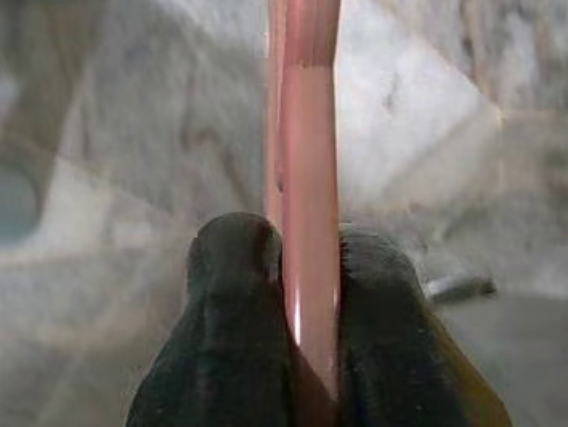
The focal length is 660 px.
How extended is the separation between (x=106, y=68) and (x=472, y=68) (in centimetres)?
38.3

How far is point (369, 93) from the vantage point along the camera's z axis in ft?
2.170

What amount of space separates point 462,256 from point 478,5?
253 mm

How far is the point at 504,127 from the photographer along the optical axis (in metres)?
0.652

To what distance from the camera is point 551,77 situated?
651 mm

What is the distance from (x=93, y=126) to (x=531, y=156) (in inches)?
17.91

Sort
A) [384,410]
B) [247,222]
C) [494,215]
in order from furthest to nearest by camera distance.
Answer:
[494,215] → [247,222] → [384,410]

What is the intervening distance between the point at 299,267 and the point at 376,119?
0.604 m

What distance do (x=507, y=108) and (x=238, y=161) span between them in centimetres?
27.7

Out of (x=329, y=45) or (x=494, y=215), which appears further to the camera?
(x=494, y=215)

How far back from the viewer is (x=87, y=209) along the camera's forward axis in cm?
68.4

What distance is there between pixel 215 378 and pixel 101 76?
2.218ft

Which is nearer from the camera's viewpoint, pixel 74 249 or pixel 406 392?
pixel 406 392

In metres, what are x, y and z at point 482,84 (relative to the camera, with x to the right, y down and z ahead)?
(0.198, -0.130, 0.655)

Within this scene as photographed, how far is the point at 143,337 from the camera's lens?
26.62 inches

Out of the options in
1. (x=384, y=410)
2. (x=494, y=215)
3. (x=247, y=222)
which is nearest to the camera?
(x=384, y=410)

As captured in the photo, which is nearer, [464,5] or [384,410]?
[384,410]

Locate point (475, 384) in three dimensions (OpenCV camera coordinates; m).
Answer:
(0.018, 0.016, 0.063)

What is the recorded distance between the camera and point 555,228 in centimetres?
64.8

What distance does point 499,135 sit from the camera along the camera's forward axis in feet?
2.141

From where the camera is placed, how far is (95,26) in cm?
69.0

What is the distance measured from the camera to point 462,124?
0.655m

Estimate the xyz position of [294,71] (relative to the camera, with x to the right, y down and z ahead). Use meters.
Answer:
(0.001, -0.017, 0.079)
